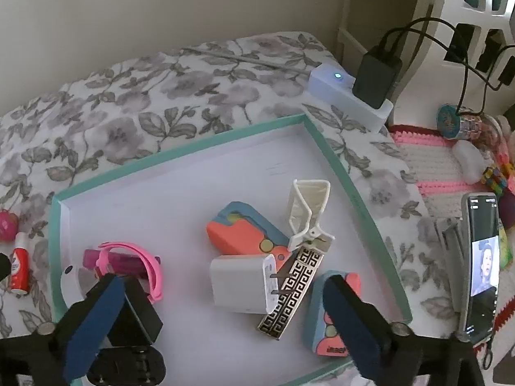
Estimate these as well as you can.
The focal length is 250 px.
[request] If y increases upward from the bottom of the image, is the y of the white charger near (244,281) minus the y of the white clip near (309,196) negative or positive?
[reply] Negative.
[request] Cutting away the image from the bottom up, is the white clip gone before the white charger?
[reply] No.
